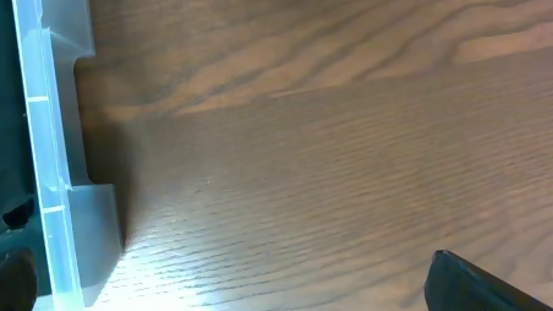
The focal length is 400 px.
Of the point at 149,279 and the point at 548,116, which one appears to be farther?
the point at 548,116

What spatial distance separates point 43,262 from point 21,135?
0.277ft

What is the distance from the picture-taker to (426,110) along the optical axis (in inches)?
12.79

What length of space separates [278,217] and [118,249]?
126 mm

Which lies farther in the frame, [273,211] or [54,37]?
[273,211]

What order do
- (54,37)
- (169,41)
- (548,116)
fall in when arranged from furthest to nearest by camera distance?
(548,116) → (169,41) → (54,37)

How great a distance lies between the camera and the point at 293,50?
12.35 inches

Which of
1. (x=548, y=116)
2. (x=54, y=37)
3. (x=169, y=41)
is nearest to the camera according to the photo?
(x=54, y=37)

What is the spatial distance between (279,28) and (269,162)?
10.6 cm

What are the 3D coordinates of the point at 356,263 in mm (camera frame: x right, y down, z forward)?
(61, 84, 323)

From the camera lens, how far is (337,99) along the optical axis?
31.8 centimetres

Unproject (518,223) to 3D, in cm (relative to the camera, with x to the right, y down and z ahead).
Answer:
(18.6, 5.2, 33.4)

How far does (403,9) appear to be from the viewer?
0.321m

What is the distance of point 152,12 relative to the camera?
30.2 cm

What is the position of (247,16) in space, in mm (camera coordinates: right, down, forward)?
(-23, -110, 310)

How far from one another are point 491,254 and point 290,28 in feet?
0.773

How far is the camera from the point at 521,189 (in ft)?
1.094

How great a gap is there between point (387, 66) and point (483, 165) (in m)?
0.108

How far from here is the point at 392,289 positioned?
0.326 meters

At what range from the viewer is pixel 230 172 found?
0.312m

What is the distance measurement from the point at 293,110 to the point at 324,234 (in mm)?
100

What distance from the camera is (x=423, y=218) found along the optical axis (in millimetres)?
327
